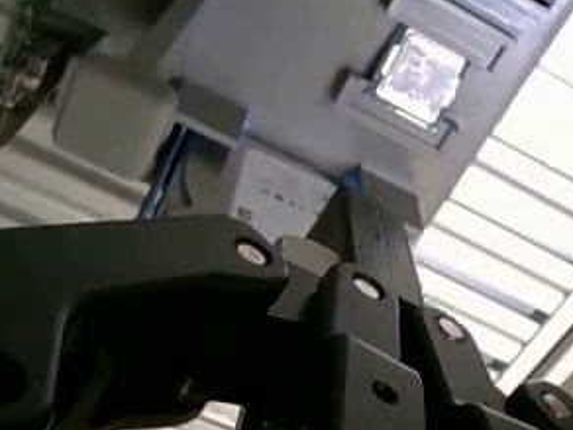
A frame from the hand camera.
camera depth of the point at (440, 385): 0.107 meters
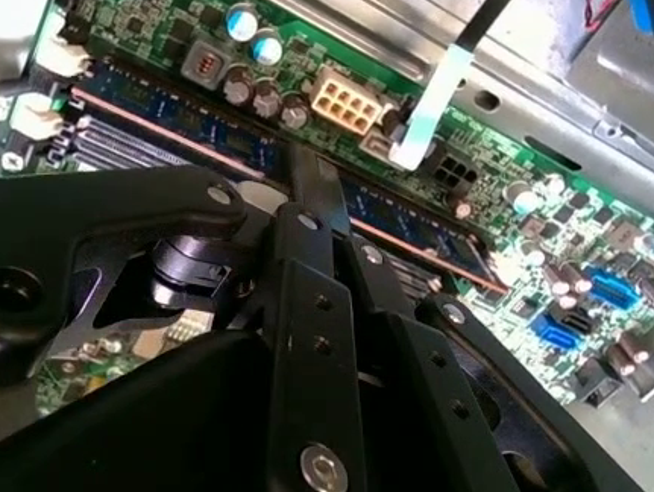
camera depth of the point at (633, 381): 0.246 meters
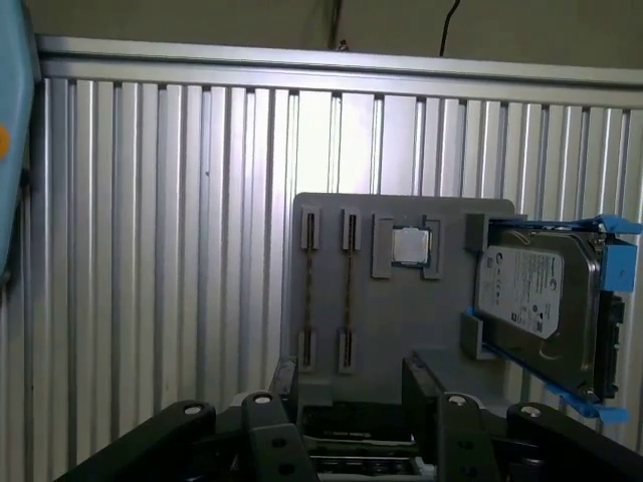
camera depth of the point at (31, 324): 0.370 meters
